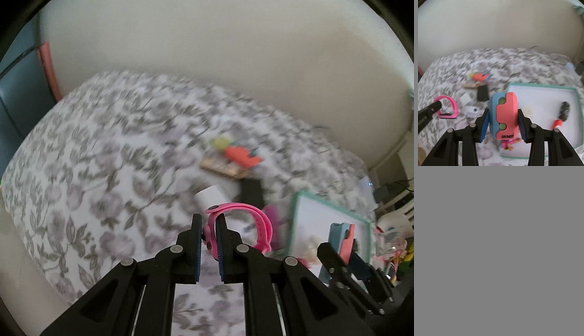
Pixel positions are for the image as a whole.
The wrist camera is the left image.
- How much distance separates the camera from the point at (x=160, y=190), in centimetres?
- ~26.5 centimetres.
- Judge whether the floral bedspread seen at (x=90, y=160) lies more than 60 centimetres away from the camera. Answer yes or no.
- No.
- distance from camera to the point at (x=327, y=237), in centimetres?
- ~24.5 centimetres.
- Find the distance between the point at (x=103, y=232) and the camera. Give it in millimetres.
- ~212 millimetres.
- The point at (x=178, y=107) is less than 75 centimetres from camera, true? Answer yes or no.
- Yes.
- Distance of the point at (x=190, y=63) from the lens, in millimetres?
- ~450 millimetres.
